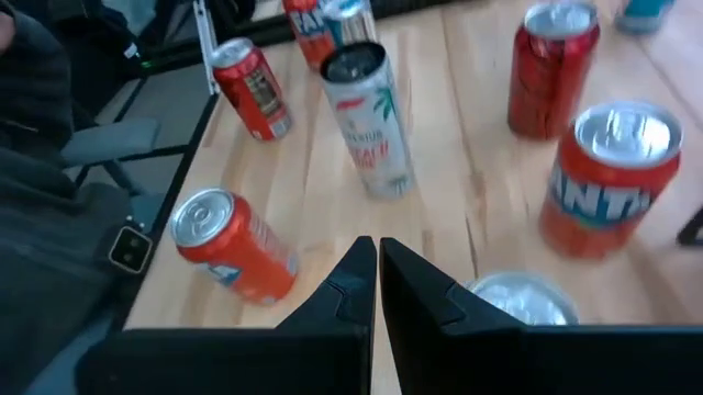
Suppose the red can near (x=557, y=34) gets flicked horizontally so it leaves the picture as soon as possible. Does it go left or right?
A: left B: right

B

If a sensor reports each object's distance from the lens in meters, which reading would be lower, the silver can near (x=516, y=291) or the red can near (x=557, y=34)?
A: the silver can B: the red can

A

